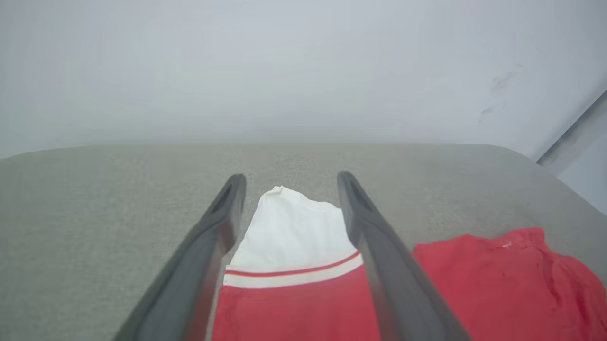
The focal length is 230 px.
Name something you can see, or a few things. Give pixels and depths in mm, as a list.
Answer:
- sleeve (292,233): 273 mm

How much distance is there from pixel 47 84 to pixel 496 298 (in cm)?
81.4

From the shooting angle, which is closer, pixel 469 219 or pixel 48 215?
pixel 48 215

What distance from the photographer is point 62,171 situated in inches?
12.25

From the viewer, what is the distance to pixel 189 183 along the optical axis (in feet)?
1.057

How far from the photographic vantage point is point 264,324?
199 mm

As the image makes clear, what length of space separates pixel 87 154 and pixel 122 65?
8.18 inches

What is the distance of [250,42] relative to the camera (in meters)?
0.468

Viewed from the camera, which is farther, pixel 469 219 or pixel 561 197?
pixel 561 197

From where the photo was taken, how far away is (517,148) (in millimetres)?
893

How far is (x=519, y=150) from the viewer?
2.970 feet

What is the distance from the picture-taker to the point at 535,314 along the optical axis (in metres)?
0.233

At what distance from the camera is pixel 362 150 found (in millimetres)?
453

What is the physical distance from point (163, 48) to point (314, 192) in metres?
0.405

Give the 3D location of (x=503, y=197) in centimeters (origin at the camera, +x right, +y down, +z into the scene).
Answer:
(35.1, 6.4, 39.4)

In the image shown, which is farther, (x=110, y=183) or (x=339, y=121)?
(x=339, y=121)

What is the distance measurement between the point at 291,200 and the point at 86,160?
313 mm

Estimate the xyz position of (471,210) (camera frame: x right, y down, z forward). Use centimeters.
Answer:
(26.2, 7.7, 35.3)
